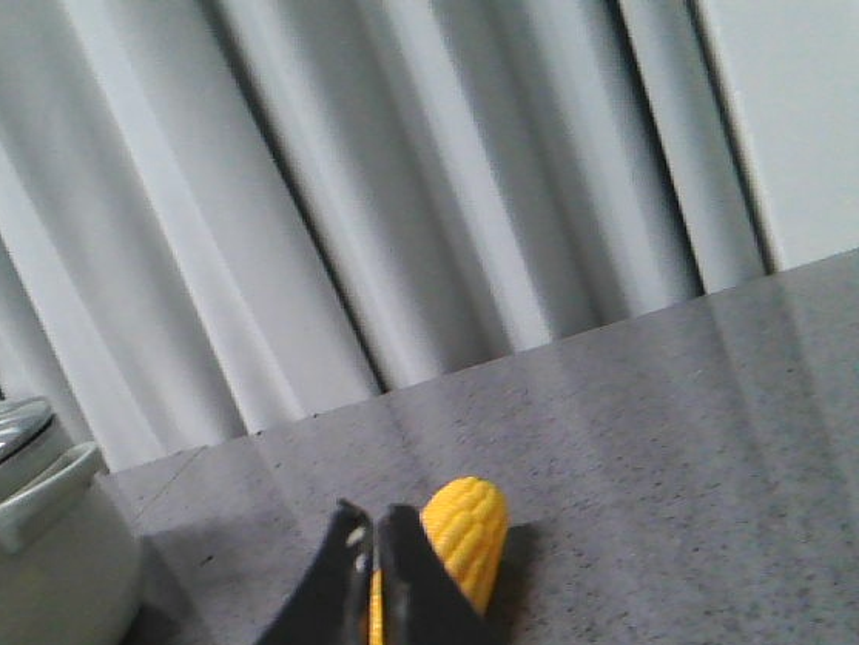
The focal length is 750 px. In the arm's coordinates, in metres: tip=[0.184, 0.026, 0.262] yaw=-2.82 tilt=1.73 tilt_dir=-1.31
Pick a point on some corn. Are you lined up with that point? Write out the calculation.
Corn: pixel (466, 520)
Where the gripper would land if it went straight down: below the picture
Offset right in the picture ≈ 0.005 m
Offset up in the picture ≈ 0.222 m
Picture right, in the arm's axes = (cos(yaw), sin(yaw)) = (cos(-2.82), sin(-2.82)) = (-0.949, -0.316)
Picture up, in the arm's axes = (-sin(yaw), cos(yaw)) = (0.316, -0.949)
Move = offset right × picture right + offset up × picture up = 0.005 × (-0.949, -0.316) + 0.222 × (0.316, -0.949) = (0.065, -0.212) m
Target = tip + move = (0.184, 0.026) + (0.065, -0.212) = (0.249, -0.186) m
Distance to move = √(0.065² + (-0.212)²) = 0.222 m
Lined up (within 0.02 m)? 0.222 ≥ 0.02, so no
